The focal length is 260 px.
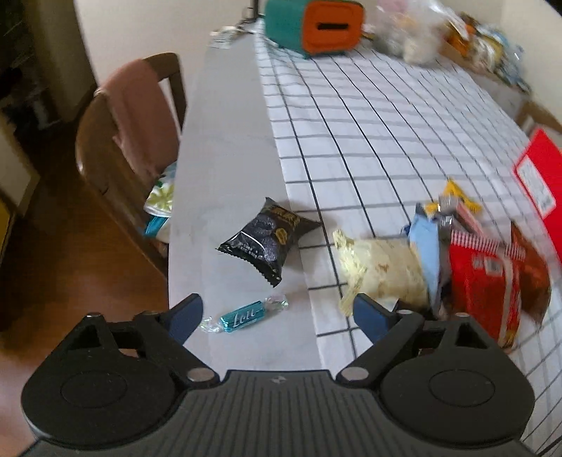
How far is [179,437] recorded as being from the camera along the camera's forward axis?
0.122 ft

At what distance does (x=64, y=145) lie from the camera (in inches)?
63.37

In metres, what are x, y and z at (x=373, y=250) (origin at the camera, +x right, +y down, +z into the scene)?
(0.068, 0.012, 0.178)

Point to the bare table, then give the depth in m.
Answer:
(228, 148), 0.303 m

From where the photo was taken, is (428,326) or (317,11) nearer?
(428,326)

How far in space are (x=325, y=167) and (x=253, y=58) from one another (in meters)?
0.368

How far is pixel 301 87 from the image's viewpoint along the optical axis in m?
0.394

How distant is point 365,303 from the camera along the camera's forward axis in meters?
0.119

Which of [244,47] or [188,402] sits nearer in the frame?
[188,402]

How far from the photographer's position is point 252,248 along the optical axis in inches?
7.79

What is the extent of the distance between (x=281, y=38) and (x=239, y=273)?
20.47 inches

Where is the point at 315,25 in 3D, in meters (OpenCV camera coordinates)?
(0.075, -0.419, 0.403)

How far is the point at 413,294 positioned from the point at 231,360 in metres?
0.141

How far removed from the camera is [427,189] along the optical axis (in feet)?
0.914

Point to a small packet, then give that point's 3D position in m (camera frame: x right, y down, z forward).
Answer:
[268,239], at (-0.007, 0.004, 0.199)

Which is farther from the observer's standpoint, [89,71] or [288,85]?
[89,71]

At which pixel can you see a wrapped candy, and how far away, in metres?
(245, 313), 0.187 metres

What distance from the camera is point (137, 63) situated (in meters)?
0.412

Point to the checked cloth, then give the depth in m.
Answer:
(369,116), 0.356 m

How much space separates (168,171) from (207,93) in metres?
0.239

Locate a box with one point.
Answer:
[542, 183]

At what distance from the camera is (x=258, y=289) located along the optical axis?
21.1cm
